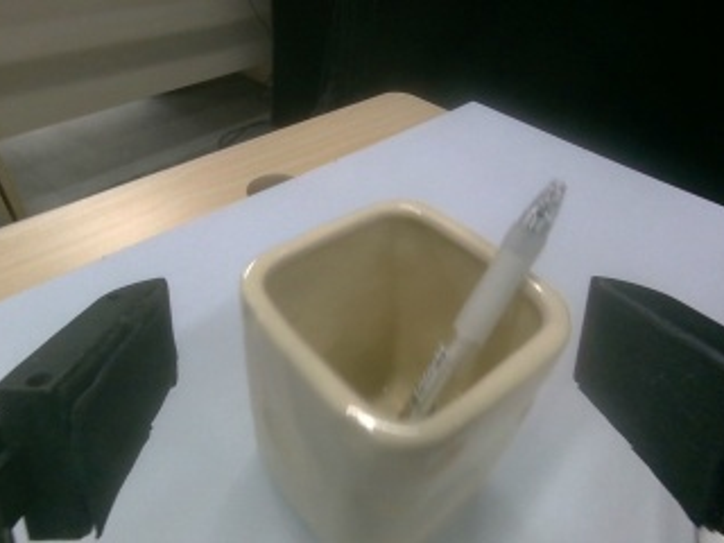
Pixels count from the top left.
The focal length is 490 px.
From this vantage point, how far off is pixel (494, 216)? 14.9 inches.
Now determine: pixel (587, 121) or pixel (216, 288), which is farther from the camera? Pixel (587, 121).
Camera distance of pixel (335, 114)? 20.8 inches.
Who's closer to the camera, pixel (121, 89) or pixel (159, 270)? Pixel (159, 270).
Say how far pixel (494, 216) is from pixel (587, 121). 15.3 inches.
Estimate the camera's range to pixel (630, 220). 15.5 inches.
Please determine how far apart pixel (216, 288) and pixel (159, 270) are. 1.6 inches.
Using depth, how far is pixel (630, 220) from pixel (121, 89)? 56.6 inches.
